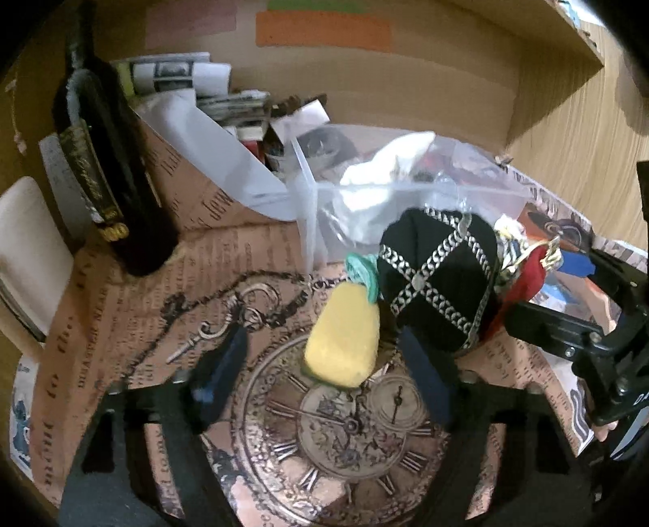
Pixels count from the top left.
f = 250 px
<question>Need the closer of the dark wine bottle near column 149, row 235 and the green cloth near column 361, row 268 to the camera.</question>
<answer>The green cloth.</answer>
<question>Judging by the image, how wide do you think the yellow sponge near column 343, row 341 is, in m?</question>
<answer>0.035 metres.</answer>
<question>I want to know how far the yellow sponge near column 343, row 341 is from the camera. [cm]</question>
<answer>12.1 centimetres.</answer>
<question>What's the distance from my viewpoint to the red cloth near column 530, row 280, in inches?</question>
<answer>3.8 inches.</answer>
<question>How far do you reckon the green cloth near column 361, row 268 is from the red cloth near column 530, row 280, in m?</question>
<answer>0.101 metres.</answer>
